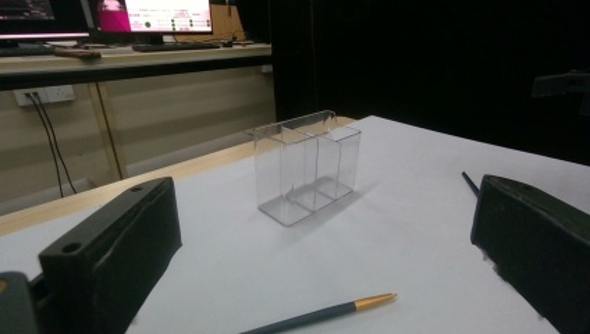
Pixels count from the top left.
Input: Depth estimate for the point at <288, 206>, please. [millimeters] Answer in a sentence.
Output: The point at <288, 206> sits 330 mm from the camera.
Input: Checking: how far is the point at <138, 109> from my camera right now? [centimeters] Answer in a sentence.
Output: The camera sees the point at <138, 109> at a depth of 142 cm.
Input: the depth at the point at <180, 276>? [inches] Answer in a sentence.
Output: The z-distance from the camera to the point at <180, 276> is 11 in.
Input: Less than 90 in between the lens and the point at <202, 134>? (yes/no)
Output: Yes
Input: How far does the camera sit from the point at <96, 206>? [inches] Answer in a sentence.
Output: Measured from the camera, the point at <96, 206> is 15 in away.
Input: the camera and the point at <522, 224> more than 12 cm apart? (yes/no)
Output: No
